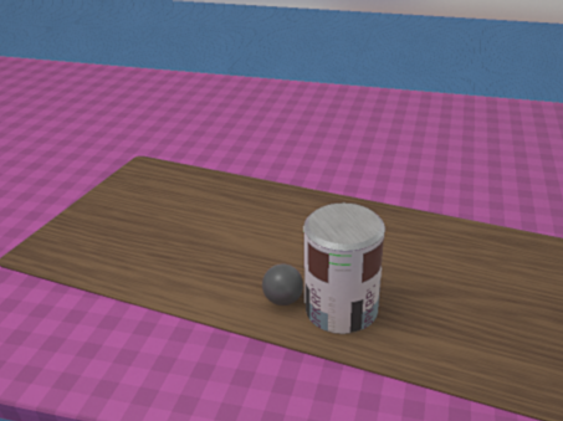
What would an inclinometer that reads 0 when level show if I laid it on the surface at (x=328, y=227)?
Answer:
0°
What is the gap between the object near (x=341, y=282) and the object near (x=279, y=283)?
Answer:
0.4cm
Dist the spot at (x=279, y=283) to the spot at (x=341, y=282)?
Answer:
7.8cm
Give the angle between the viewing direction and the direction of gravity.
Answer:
57°
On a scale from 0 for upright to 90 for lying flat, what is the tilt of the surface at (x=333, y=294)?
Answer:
0°
